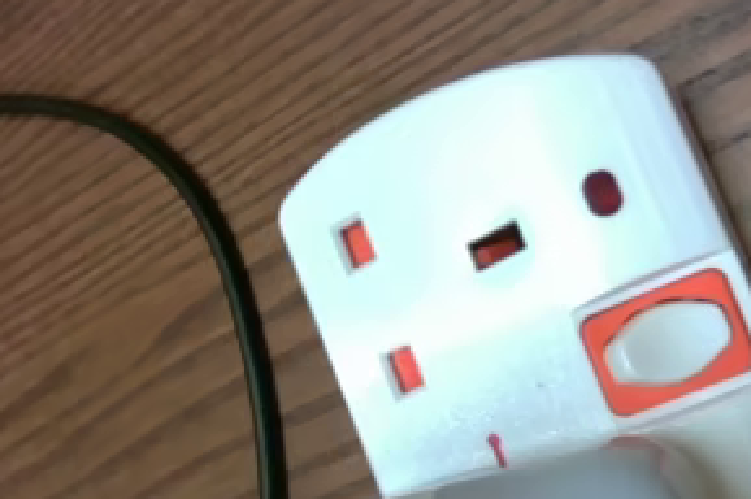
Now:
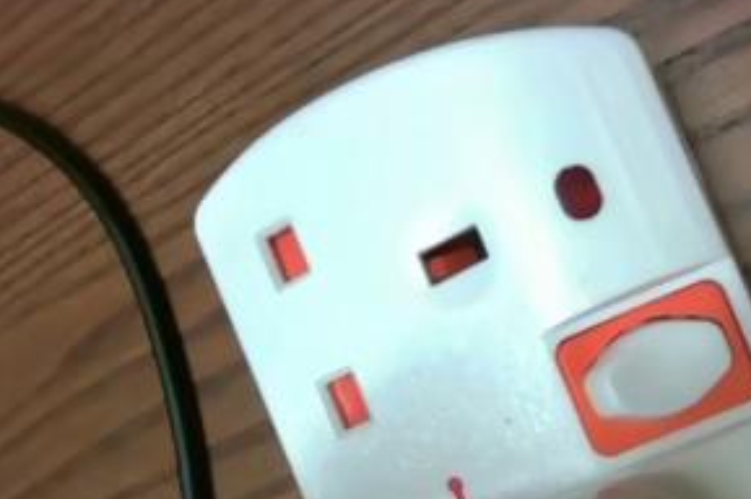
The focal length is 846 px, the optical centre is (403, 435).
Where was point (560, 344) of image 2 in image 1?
[584, 321]
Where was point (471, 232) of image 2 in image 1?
[512, 226]
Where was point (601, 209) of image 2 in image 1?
[621, 207]
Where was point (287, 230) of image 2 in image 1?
[357, 223]
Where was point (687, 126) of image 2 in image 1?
[703, 137]
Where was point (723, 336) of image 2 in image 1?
[724, 316]
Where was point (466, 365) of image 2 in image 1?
[505, 338]
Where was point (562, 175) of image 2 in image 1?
[589, 178]
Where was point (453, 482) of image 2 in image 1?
[492, 438]
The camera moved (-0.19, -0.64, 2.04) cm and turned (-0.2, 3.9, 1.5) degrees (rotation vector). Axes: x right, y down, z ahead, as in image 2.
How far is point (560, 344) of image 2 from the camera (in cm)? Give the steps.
Same point in image 1: (584, 321)
Lens distortion: small
Corrected for the turn = (584, 321) rotated by (0.2, -3.9, -1.5) degrees = (522, 315)
Disparity in x = 522 - 560 = -38 px
Pixels from centre = 522 - 403 = 119 px
Depth = (focal length * move right - pixels from centre * move ahead) / disparity = (846 * (-0.19) - 119 * 2.04) / (-38) = (-160.74 - 242.76) / (-38) = -403.5 / (-38) = 10.6 cm
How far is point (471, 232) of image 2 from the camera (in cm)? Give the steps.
Same point in image 1: (512, 226)
Lens distortion: small
Corrected for the turn = (512, 226) rotated by (0.2, -3.9, -1.5) degrees = (448, 222)
Disparity in x = 448 - 471 = -23 px
Pixels from centre = 448 - 403 = 45 px
Depth = (focal length * move right - pixels from centre * move ahead) / disparity = (846 * (-0.19) - 45 * 2.04) / (-23) = (-160.74 - 91.8) / (-23) = -252.54 / (-23) = 11.0 cm
